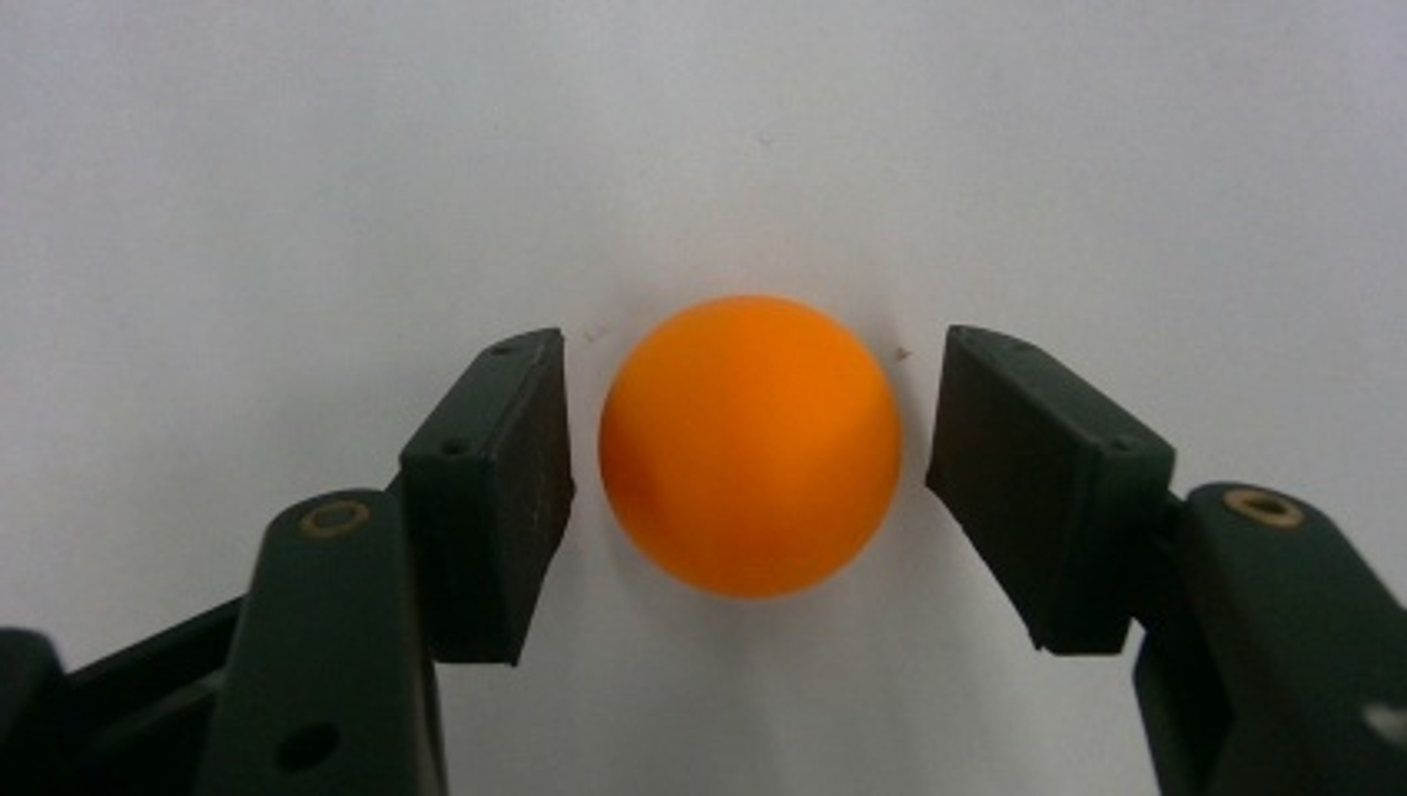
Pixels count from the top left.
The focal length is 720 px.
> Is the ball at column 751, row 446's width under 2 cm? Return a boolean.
false
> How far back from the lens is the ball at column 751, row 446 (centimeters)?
approximately 8.1 cm
